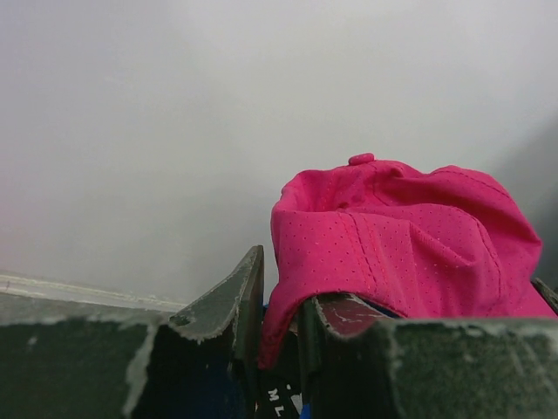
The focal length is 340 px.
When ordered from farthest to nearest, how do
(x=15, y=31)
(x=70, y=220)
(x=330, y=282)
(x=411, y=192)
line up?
(x=70, y=220)
(x=15, y=31)
(x=411, y=192)
(x=330, y=282)

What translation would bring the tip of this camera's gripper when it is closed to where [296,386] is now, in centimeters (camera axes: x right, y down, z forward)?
(0.9, 8.2, 4.4)

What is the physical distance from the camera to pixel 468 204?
0.543ft

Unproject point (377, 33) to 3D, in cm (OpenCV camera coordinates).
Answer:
(10.3, -19.5, 37.5)

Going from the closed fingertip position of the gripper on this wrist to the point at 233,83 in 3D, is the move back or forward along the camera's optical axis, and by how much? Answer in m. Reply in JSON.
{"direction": "forward", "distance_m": 0.228}

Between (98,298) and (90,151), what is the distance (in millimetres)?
214

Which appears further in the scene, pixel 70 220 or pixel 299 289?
pixel 70 220

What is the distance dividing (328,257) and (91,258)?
446mm

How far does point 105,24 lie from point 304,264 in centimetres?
35.6

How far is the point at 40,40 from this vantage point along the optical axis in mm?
336

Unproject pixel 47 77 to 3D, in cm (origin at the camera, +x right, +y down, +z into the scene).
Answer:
(-24.7, -13.7, 35.1)

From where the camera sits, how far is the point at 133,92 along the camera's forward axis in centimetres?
36.8

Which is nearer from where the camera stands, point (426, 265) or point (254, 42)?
point (426, 265)

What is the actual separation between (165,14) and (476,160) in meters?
0.438

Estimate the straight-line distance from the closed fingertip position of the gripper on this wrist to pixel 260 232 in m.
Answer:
0.325

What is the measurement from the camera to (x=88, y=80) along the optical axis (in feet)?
1.170

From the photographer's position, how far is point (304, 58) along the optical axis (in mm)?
376

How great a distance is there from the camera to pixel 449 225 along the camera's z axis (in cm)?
14.9

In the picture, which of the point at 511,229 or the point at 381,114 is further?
the point at 381,114

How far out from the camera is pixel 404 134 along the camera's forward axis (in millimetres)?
441

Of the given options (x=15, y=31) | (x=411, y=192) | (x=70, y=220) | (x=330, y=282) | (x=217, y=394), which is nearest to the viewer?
(x=217, y=394)

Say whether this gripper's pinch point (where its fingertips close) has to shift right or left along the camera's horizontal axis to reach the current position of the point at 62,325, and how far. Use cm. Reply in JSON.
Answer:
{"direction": "left", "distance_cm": 2.0}

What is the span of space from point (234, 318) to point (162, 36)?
357 mm

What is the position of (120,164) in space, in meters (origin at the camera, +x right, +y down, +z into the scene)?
(-0.194, -0.053, 0.402)

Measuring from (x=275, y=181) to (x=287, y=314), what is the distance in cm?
34.4

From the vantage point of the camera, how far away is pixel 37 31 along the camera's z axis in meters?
0.332

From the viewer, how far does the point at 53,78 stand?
0.352 m
